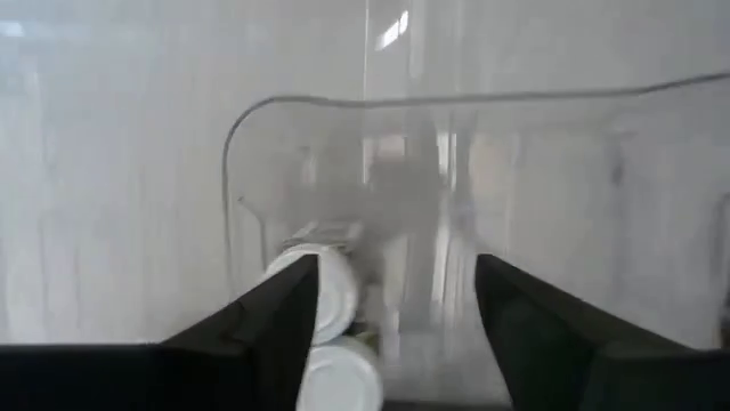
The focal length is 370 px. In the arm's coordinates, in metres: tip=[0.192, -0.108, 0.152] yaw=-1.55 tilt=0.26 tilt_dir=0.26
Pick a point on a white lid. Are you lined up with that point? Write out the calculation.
White lid: at (338, 284)
Spot straight below the gripper: (396, 213)
Error right in the image ≈ -0.028 m
Error up in the image ≈ -0.023 m
Image right, in the arm's axes = (cos(yaw), sin(yaw)) = (cos(-1.55), sin(-1.55)) = (0.021, -1.000)
Image up, in the arm's axes = (-sin(yaw), cos(yaw)) = (1.000, 0.021)
Move = error right × image right + error up × image up = -0.028 × (0.021, -1.000) + (-0.023) × (1.000, 0.021) = (-0.024, 0.028) m
Goal = tip + move = (0.192, -0.108) + (-0.024, 0.028) = (0.168, -0.080) m
Distance to move = √((-0.024)² + 0.028²) = 0.037 m
Lined up (within 0.02 m)? 0.037 ≥ 0.02, so no
